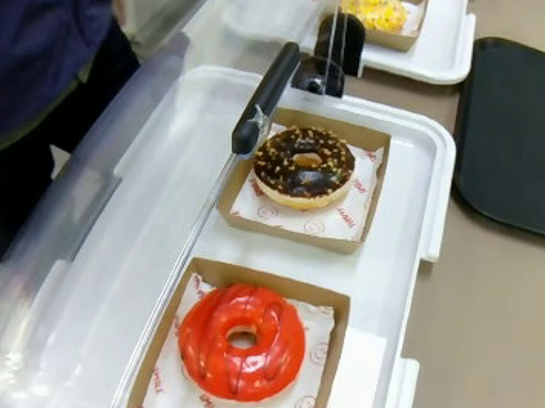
### With respect to the picture, does the red-glazed donut at (260,371) head down or up to reach the chocolate donut at (304,164)?
[a] up
[b] down
[a] up

### Does the red-glazed donut at (260,371) come in narrower than 21cm?
[a] Yes
[b] No
[a] Yes

### Is the chocolate donut at (304,164) narrower than 6cm or not?
[a] Yes
[b] No
[b] No

